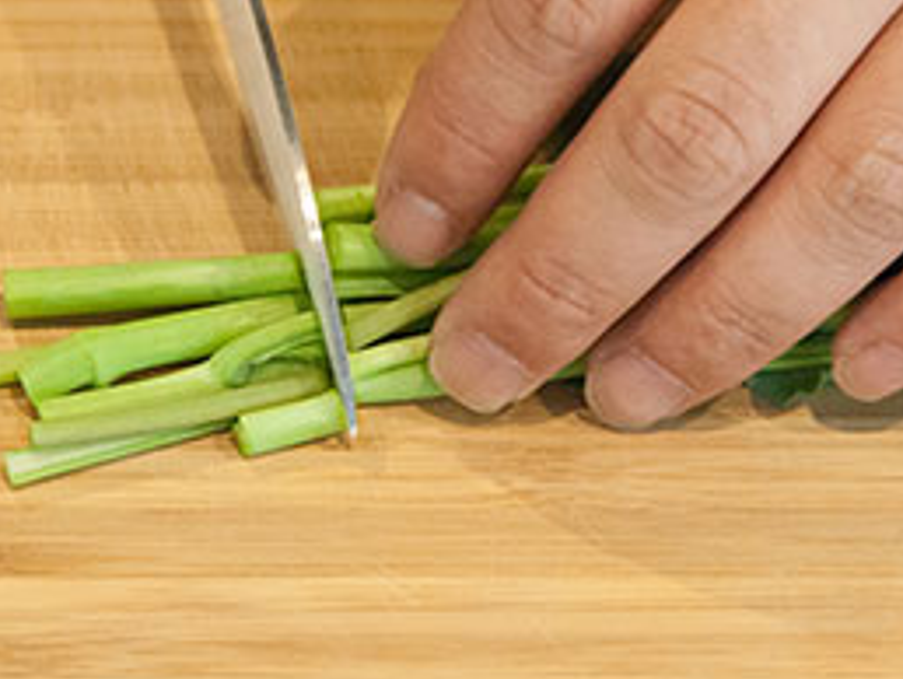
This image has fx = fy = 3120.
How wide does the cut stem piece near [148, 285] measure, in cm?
Roughly 0.8 cm.
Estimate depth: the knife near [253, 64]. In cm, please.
The knife near [253, 64] sits about 53.0 cm away.
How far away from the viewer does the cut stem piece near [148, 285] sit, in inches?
I'd say 21.2 in.
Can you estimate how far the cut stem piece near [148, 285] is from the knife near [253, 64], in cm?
Around 4.3 cm.
